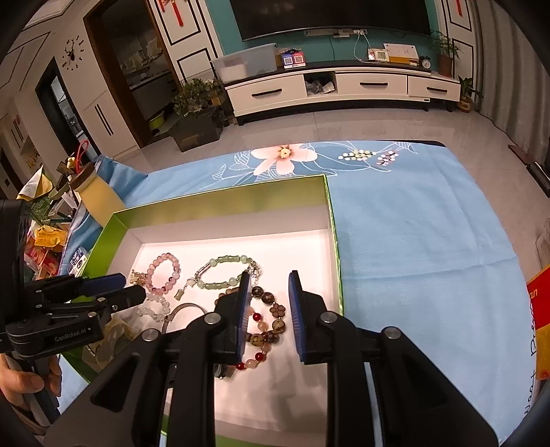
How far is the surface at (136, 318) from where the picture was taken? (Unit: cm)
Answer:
The camera is 19.9 cm from the surface at (136, 318).
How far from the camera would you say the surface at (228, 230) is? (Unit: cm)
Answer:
The camera is 23.4 cm from the surface at (228, 230).
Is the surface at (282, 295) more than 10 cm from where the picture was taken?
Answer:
yep
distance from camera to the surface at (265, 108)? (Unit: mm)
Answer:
Close to 1484 mm.
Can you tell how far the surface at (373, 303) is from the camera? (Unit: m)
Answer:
Approximately 0.160 m.
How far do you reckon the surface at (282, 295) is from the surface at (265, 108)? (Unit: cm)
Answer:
Looks like 162.1 cm.
